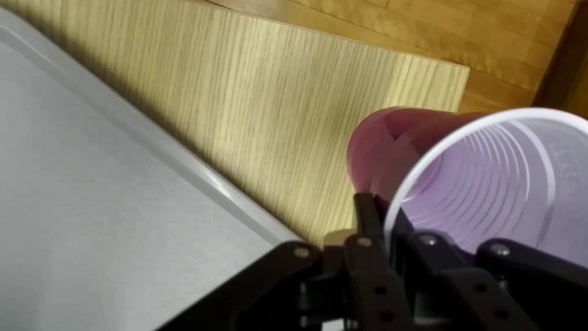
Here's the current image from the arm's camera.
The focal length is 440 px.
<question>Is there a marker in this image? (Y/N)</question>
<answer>N</answer>
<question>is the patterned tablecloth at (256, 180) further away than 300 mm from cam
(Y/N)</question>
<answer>I don't see the patterned tablecloth anywhere in the frame.</answer>
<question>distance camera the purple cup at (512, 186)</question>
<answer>The depth is 198 mm.</answer>
